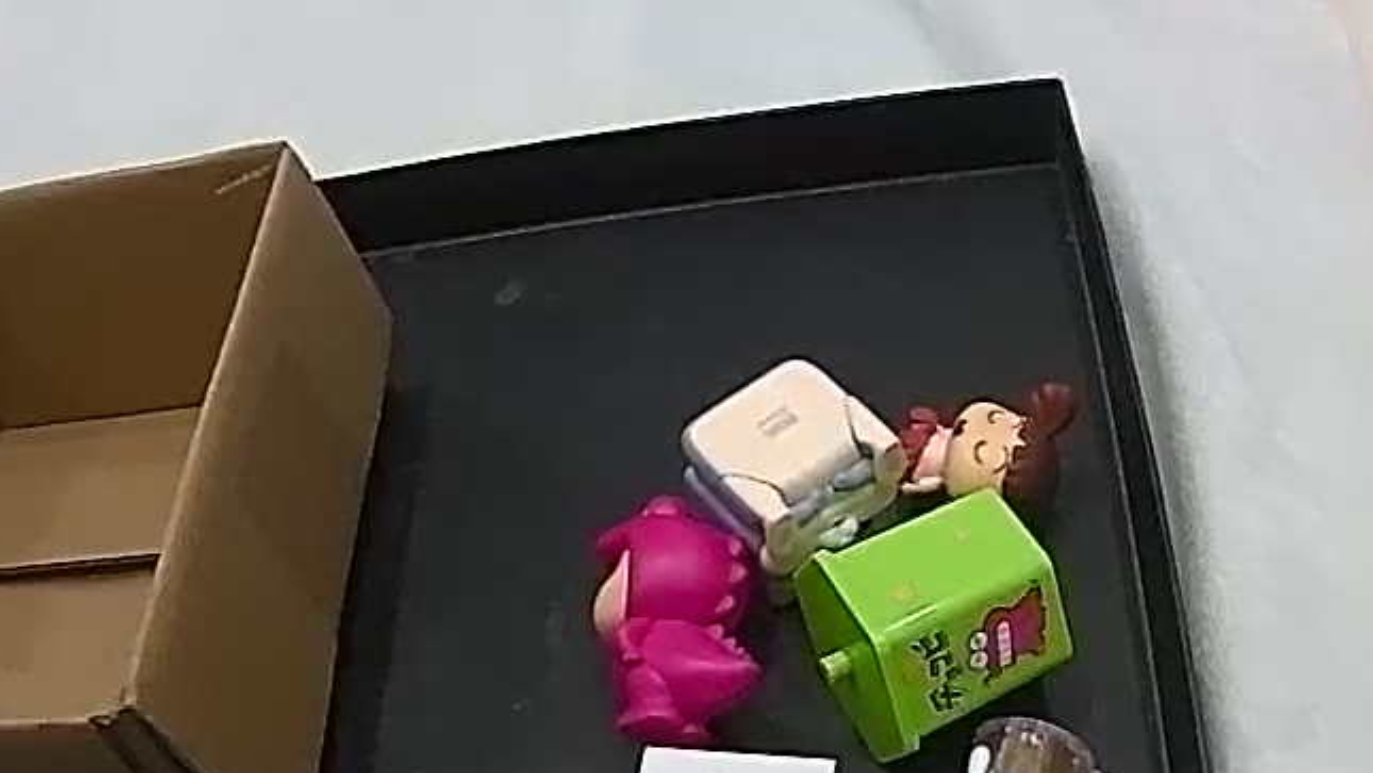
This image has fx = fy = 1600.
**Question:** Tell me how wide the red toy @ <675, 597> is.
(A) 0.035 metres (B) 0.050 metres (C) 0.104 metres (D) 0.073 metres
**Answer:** A

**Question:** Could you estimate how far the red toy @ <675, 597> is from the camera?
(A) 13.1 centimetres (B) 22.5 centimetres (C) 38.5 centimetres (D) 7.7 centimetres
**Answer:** C

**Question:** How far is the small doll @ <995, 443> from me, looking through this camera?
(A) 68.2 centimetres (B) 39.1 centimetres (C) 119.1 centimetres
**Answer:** B

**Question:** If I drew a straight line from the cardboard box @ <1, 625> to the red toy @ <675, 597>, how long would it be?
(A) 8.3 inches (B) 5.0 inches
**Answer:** A

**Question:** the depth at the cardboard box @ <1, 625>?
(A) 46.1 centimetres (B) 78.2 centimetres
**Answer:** A

